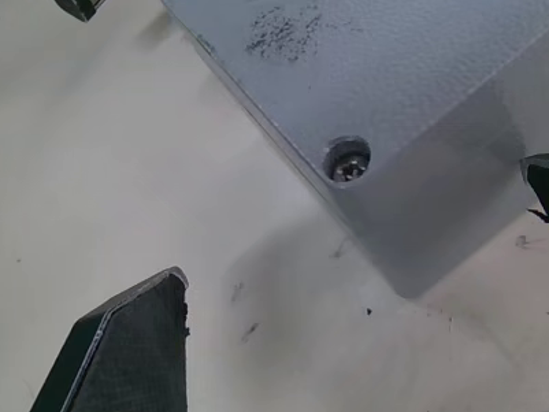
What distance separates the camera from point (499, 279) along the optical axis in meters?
0.119

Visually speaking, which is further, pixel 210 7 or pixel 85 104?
pixel 85 104

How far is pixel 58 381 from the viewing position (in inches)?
2.92

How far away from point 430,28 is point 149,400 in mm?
73

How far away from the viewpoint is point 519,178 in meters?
0.104

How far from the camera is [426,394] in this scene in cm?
11.7

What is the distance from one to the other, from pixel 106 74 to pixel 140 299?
13.4 centimetres

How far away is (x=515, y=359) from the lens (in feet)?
0.365

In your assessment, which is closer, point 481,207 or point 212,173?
point 481,207

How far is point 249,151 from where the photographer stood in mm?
164

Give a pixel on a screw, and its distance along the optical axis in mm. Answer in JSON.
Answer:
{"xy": [344, 164], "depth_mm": 79}

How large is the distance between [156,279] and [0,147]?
0.136 m

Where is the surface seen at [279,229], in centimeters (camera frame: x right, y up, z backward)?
(0.2, -0.6, -14.9)

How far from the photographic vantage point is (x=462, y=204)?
0.333ft

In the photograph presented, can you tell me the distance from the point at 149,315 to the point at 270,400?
4.7cm

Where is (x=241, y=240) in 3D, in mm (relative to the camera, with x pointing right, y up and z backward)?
(-9, -9, -151)

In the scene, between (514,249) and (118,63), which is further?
(118,63)

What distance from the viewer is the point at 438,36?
0.084m
